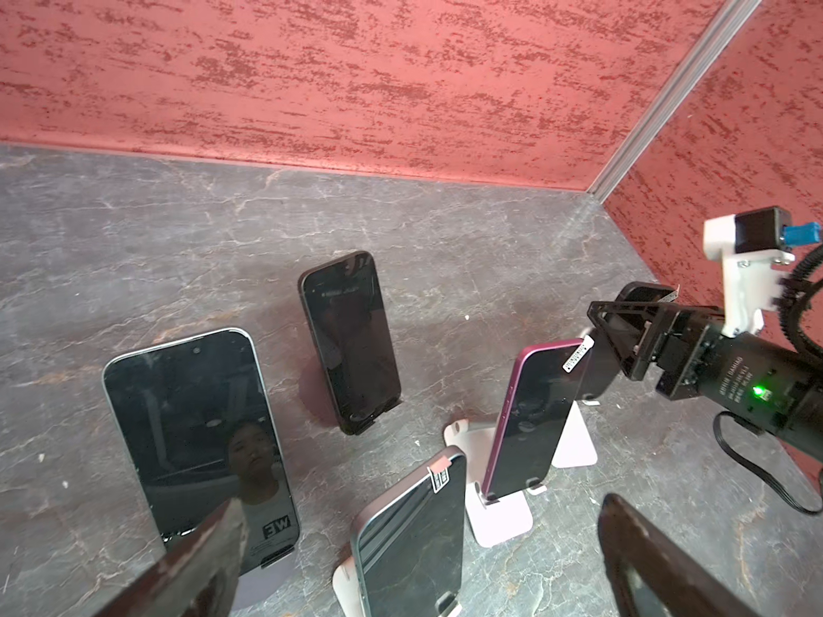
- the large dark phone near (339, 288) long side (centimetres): 14.8
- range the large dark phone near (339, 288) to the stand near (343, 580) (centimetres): 21.9
